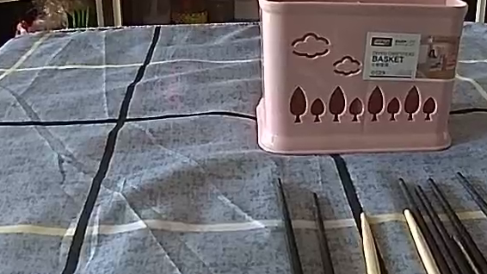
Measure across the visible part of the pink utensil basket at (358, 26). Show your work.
Real span ≈ 13.8 cm
Edge pixels: (262, 49), (458, 49)
Apparent span = 458 - 262 = 196 px
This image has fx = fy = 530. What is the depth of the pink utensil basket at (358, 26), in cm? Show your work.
Distance from the camera = focal length * real span / apparent span = 530 * 13.8 / 196 = 37.3 cm
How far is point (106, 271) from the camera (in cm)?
25.3
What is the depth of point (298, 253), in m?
0.269
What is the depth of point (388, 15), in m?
0.341
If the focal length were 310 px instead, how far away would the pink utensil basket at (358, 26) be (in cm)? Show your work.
Distance from the camera = focal length * real span / apparent span = 310 * 13.8 / 196 = 21.8 cm
